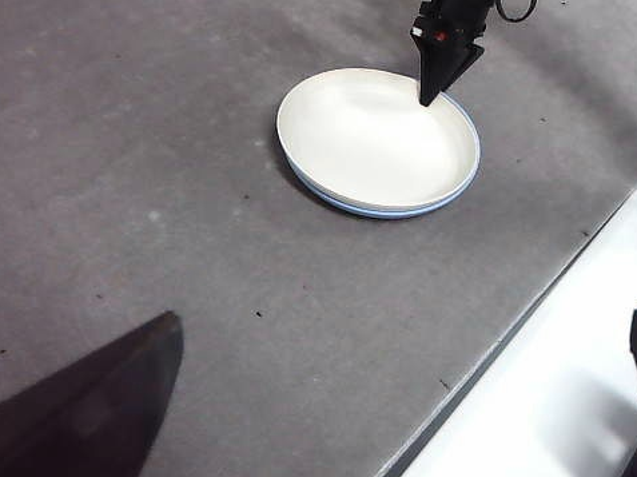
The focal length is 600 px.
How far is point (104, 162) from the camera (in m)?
0.567
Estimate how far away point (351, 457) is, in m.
0.433
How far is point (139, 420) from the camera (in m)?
0.106
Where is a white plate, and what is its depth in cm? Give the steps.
Location: (355, 132)
Edge pixels: (278, 116), (476, 166)
Apparent size = sqrt((476 - 278)**2 + (166 - 116)**2) = 204 px
Real size ~ 20.4 cm
Depth = focal length * real size / apparent size = 600 * 20.4 / 204 = 60.0 cm
